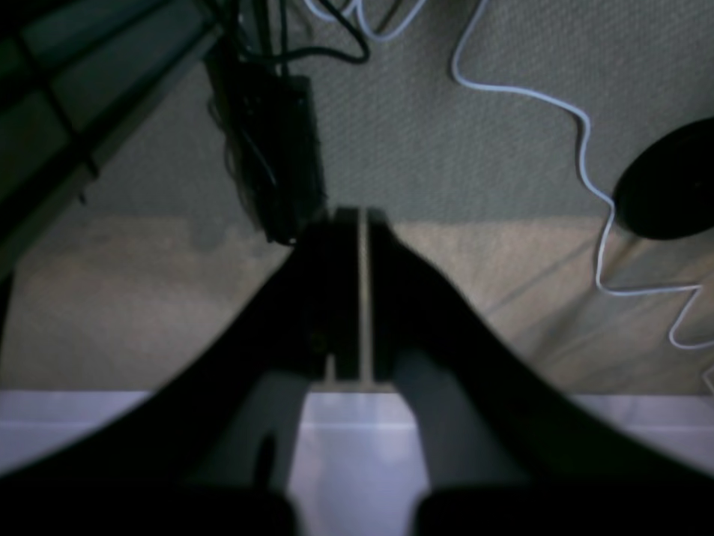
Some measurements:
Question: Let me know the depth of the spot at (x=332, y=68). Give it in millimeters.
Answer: About 466 mm from the camera.

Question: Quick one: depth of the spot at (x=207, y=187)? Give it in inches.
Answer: 21.6 in from the camera.

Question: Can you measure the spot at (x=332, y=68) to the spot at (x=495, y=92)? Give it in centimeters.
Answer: 19.5 cm or so.

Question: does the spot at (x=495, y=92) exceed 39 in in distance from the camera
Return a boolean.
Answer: False

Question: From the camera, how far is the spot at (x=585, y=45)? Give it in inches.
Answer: Looks like 17.8 in.

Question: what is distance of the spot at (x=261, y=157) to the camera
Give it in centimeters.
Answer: 50.4 cm or so.

